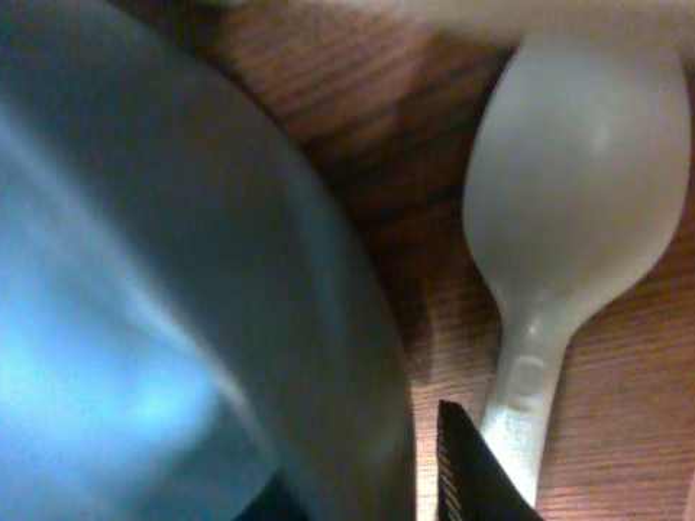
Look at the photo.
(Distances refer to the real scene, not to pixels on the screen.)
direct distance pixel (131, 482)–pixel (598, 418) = 13 cm
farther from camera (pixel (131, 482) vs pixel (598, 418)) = pixel (131, 482)
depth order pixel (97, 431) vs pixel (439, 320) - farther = pixel (97, 431)
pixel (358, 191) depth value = 9 cm
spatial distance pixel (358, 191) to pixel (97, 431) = 11 cm
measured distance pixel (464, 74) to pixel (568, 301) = 4 cm
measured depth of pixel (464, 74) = 8 cm
